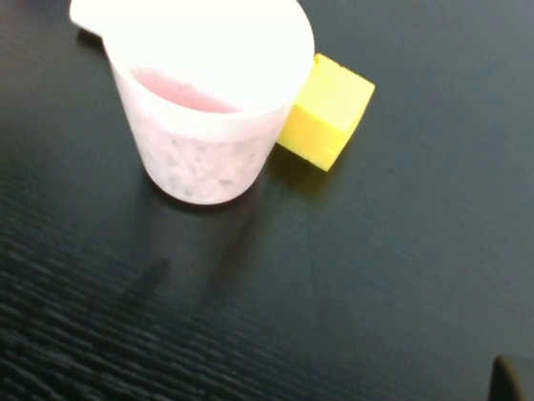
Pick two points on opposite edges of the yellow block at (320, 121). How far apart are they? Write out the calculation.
Actual span ≈ 5.3 cm
Endpoints: (302, 158), (347, 69)
Span in pixels = √((347 − 302)² + (158 − 69)²) = 100 px
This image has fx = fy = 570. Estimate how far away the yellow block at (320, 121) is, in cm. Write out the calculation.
Distance = focal length × actual span / span in pixels = 570 × 5.3 / 100 = 30.2 cm
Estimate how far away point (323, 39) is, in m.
0.363
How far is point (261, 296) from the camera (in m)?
0.283
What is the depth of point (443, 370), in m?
0.288
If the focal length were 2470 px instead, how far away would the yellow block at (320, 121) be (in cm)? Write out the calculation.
Distance = focal length × actual span / span in pixels = 2470 × 5.3 / 100 = 130.9 cm
